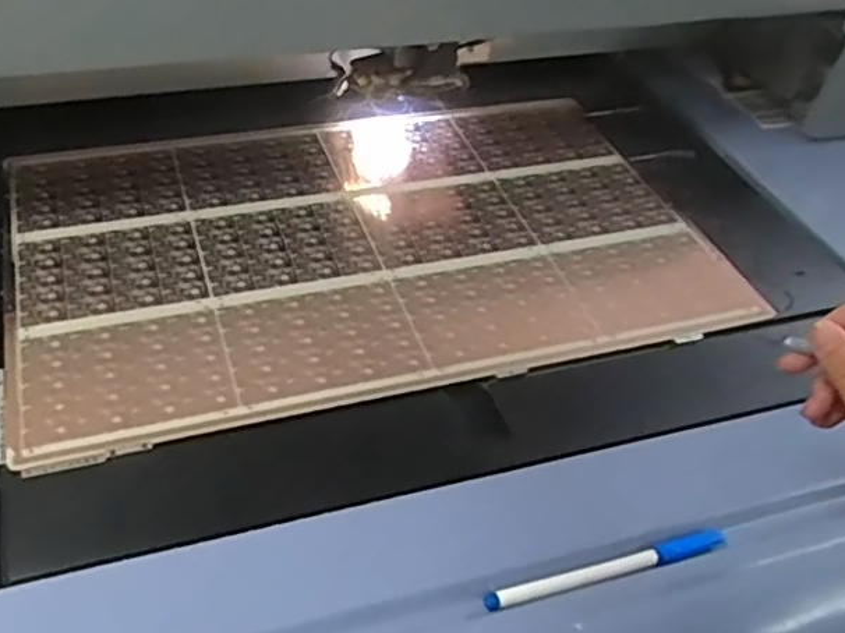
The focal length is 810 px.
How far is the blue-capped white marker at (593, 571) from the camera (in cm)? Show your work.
Edges: (485, 607), (723, 535)
Actual size parallel to the image plane ≈ 14.9 cm
Size in pixels = √((723 − 485)² + (607 − 535)²) = 249 px
Distance = focal length × actual size ÷ size in pixels = 810 × 14.9 ÷ 249 = 48.5 cm
